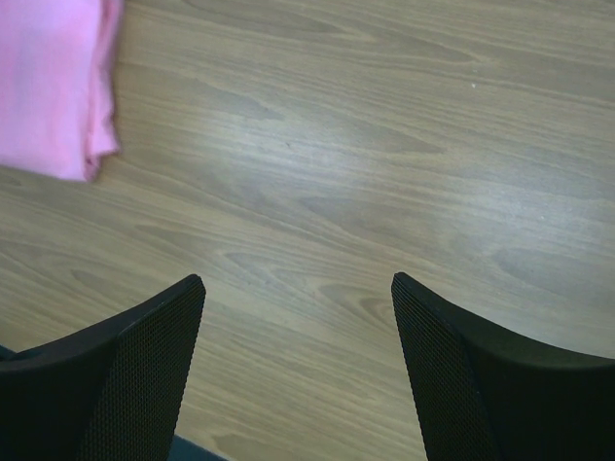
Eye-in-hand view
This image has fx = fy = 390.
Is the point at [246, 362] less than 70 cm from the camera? Yes.
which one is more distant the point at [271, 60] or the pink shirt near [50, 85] The pink shirt near [50, 85].
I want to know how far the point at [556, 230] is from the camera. Around 28.1 cm.
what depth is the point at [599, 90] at Around 27.2 cm.
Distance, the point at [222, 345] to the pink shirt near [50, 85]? Around 31.2 cm.
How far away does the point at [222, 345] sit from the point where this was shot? Around 35.0 cm.
